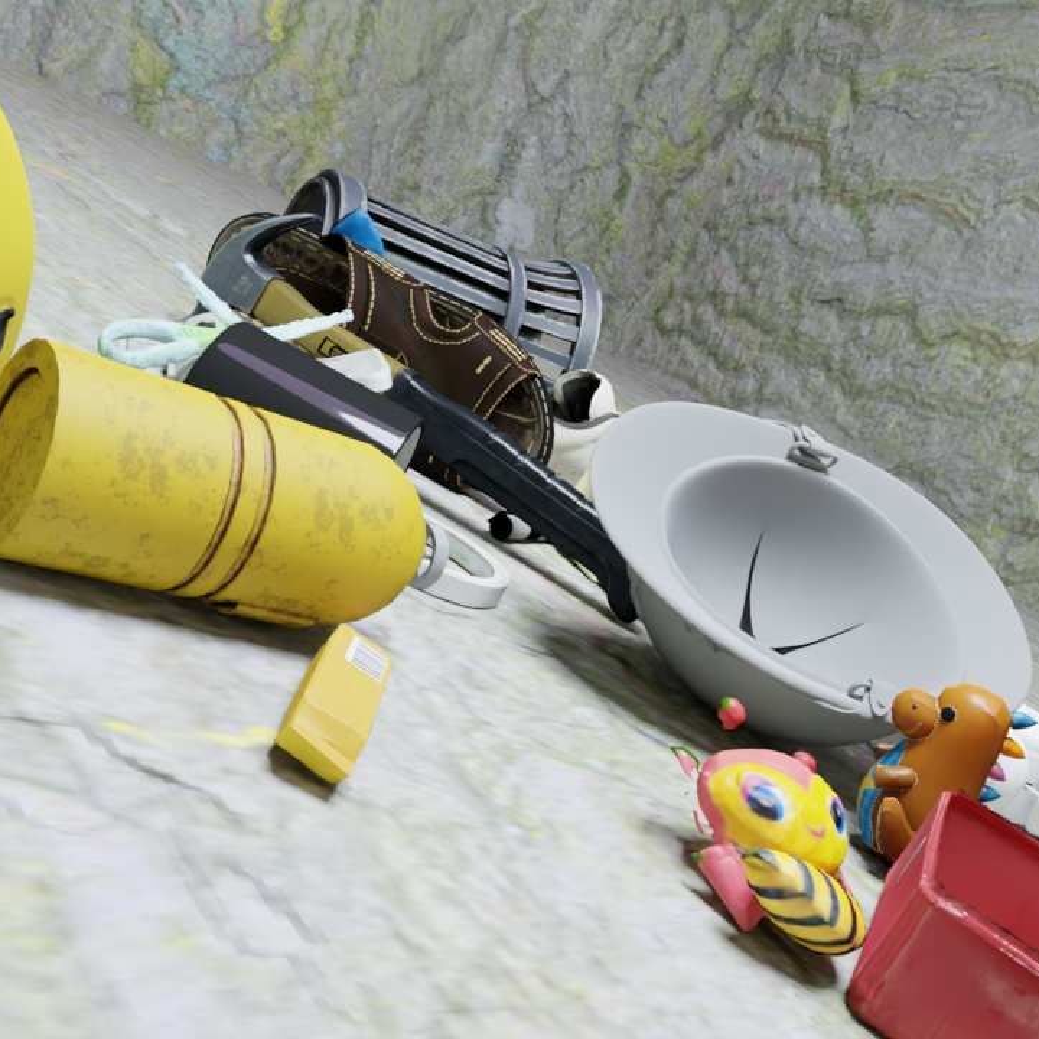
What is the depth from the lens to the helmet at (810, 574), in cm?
69.0
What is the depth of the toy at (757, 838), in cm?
46.7
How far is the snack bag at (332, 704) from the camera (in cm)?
42.0
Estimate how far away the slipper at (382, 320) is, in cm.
84.8
